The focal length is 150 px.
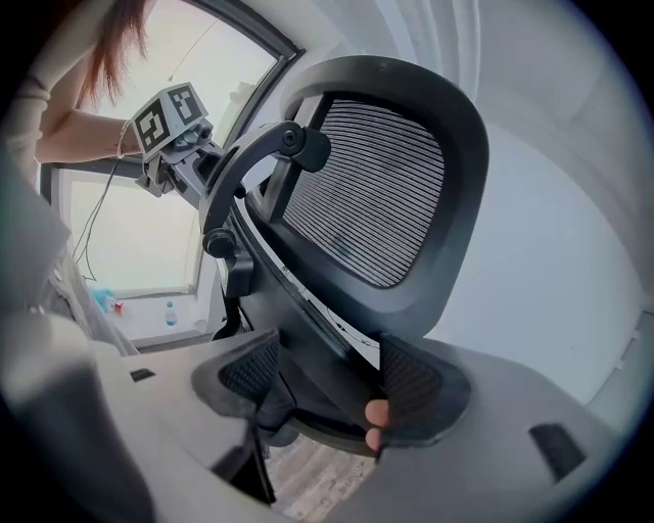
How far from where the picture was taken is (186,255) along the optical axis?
0.767 metres

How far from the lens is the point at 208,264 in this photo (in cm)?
72.1

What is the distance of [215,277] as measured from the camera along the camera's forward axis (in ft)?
2.230

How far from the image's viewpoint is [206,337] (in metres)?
0.781

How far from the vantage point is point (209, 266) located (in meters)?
0.713

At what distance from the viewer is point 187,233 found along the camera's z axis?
0.717m

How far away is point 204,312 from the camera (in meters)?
0.774

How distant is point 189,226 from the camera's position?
2.312 feet

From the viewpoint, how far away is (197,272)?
2.686 feet
